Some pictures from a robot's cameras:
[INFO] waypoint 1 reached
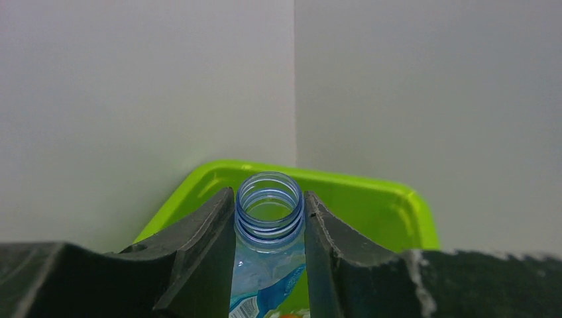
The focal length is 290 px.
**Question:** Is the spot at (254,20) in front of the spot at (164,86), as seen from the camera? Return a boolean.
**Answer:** false

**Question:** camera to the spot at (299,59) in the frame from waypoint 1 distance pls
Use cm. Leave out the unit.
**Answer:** 47.7

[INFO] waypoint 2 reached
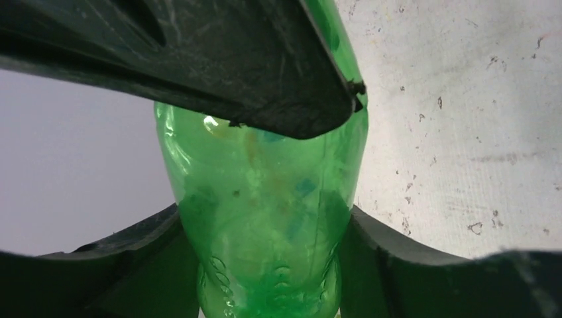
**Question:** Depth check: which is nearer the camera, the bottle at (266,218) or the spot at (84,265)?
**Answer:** spot at (84,265)

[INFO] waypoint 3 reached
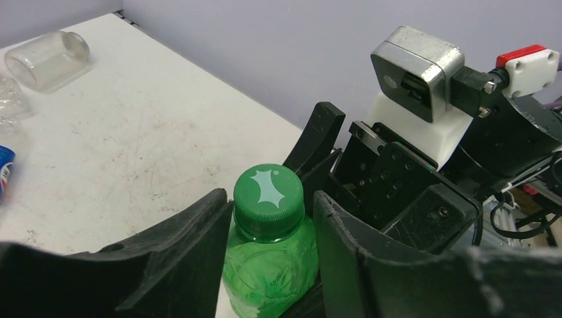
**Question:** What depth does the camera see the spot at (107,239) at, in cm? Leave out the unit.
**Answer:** 42.7

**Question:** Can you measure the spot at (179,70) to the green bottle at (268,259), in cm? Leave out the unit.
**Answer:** 68.4

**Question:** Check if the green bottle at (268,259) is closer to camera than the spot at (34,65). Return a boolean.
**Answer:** true

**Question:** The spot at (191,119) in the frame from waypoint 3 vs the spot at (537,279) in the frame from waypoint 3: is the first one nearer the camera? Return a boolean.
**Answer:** false

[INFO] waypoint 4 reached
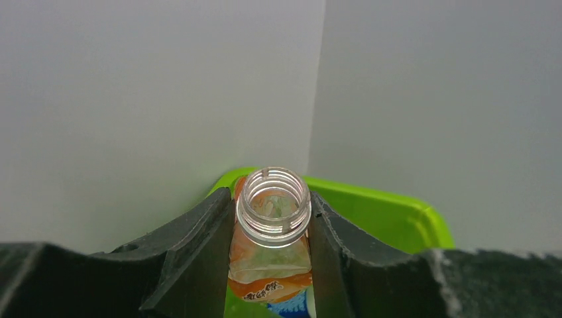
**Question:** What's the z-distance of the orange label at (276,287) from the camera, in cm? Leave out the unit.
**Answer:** 13.6

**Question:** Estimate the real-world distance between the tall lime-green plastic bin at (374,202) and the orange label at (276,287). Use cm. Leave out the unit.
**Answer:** 28.8

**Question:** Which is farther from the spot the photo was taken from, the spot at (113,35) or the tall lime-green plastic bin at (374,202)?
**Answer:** tall lime-green plastic bin at (374,202)

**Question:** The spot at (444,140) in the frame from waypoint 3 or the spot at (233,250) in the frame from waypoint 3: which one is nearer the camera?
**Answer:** spot at (233,250) in the frame from waypoint 3

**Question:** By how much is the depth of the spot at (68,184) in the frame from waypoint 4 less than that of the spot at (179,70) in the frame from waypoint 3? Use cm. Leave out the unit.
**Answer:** 44.9

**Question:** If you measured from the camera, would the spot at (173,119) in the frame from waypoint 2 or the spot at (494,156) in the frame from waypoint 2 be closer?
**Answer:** spot at (173,119) in the frame from waypoint 2

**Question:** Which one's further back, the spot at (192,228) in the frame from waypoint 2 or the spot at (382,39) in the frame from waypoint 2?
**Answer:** spot at (382,39) in the frame from waypoint 2

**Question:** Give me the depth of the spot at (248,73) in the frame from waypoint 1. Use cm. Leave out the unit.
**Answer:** 41.3

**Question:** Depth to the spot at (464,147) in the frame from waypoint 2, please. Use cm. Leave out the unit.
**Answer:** 26.0

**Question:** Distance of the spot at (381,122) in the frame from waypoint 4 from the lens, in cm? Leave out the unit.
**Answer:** 48.8

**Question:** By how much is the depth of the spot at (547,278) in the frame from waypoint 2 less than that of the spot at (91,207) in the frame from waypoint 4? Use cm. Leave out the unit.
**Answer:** 25.1

